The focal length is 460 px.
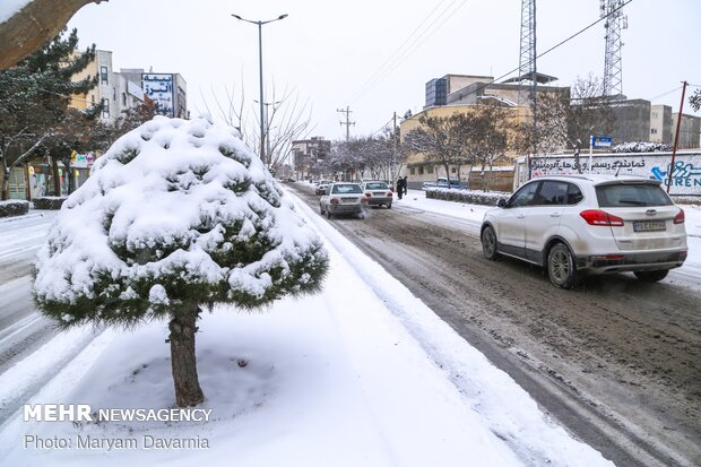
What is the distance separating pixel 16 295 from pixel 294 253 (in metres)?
6.37

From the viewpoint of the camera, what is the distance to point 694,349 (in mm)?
4465

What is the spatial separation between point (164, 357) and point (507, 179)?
103 feet

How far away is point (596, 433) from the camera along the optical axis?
120 inches

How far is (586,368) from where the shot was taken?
4070 millimetres

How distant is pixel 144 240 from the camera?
106 inches

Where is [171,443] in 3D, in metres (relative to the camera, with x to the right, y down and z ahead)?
(-1.11, 1.30, 2.83)

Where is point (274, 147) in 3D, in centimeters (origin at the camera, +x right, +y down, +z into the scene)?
(-219, -246, 1307)

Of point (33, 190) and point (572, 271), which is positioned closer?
point (572, 271)

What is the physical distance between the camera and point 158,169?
3.03m

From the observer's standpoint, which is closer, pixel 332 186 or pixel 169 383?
pixel 169 383

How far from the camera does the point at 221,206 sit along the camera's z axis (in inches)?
116

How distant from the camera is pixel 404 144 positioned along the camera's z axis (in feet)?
186

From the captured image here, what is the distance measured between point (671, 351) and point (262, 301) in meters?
4.04

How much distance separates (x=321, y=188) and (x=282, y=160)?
96.6ft

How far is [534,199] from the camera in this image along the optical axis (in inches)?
304

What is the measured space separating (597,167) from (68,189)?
3938 cm

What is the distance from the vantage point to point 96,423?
3070 mm

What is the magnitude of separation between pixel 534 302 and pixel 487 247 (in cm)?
332

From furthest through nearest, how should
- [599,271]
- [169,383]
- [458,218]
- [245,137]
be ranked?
[458,218], [245,137], [599,271], [169,383]

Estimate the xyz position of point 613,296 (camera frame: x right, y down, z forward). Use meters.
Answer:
(3.65, 0.88, 6.34)

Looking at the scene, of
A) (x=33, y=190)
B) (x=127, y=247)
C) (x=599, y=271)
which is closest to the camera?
(x=127, y=247)

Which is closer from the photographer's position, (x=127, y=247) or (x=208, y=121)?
(x=127, y=247)
